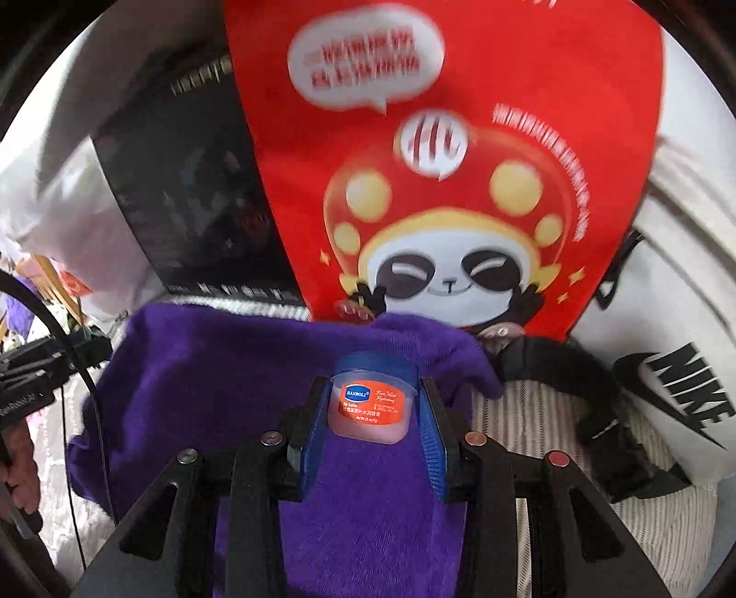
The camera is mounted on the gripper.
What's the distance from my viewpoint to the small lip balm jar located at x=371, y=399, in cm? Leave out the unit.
10.6

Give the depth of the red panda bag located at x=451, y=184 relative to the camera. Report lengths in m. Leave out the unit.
0.131

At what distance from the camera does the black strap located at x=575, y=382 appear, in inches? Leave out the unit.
6.9

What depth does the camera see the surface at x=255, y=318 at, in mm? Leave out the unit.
212

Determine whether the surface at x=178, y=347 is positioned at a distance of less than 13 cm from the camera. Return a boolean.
False

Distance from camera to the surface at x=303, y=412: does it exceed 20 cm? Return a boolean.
False

